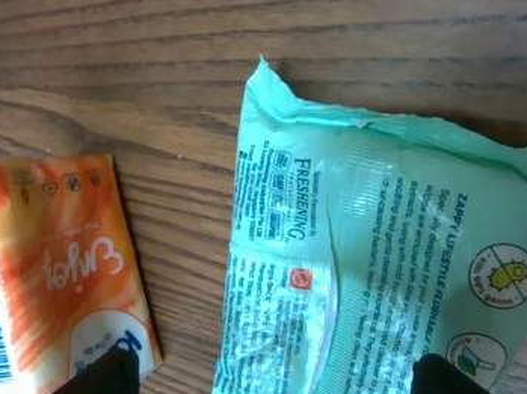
If this image had been mistakenly mirrored left-to-right, on which side of the orange snack packet at (20,216) would the green packet at (402,215) appear, left or right? Format: JSON
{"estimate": "left"}
Which side of the orange snack packet at (20,216) needs a block so the green packet at (402,215) can't slide sideways into it, left or right, from the camera's view? Format: JSON
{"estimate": "right"}
